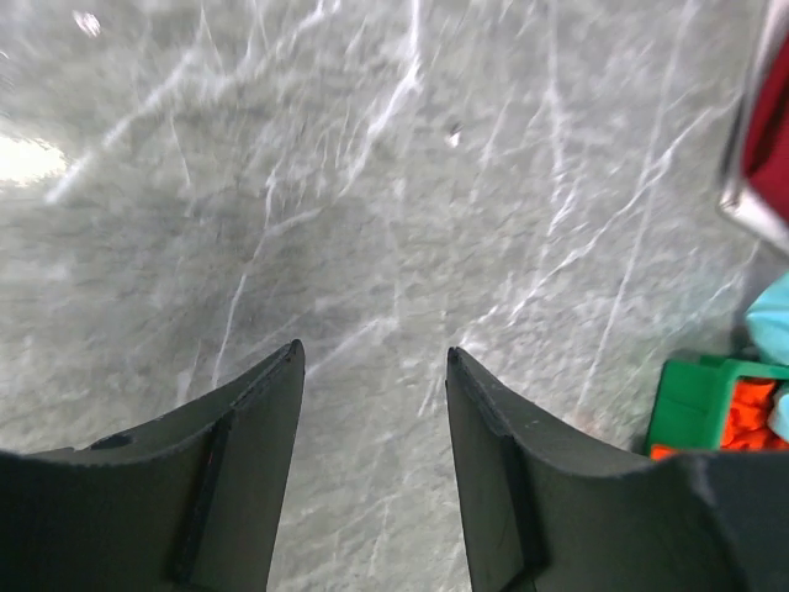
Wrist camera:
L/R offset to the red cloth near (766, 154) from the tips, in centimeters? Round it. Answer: 33 centimeters to the right.
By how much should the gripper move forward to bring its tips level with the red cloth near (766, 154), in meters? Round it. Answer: Something like 0.28 meters.
